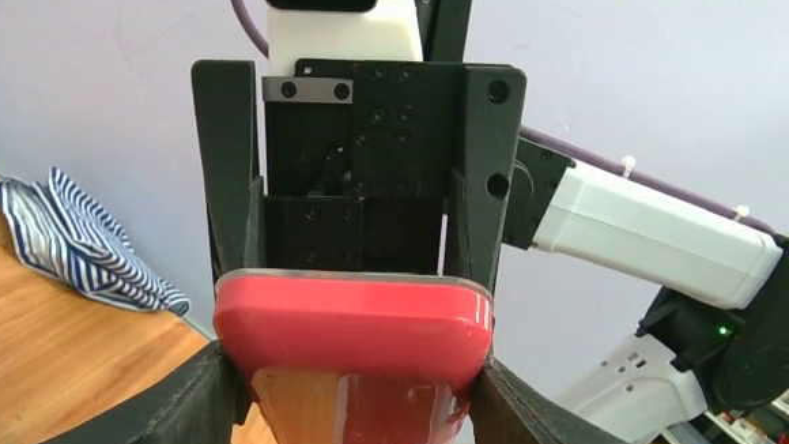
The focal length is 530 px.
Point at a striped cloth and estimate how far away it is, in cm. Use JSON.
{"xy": [68, 239], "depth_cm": 55.2}
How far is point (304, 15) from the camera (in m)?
0.194
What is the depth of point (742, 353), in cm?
36.2
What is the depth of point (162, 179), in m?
0.696
